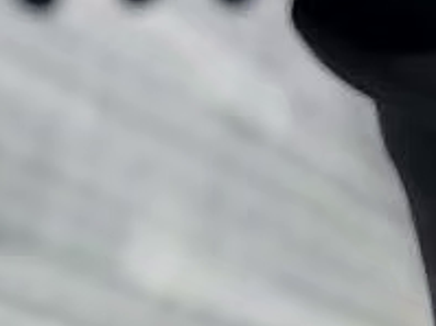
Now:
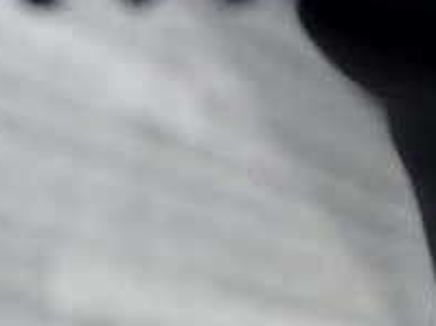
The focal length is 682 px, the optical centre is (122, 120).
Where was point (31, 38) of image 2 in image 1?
[137, 23]
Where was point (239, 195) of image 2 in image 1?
[314, 198]
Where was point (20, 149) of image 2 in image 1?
[112, 126]
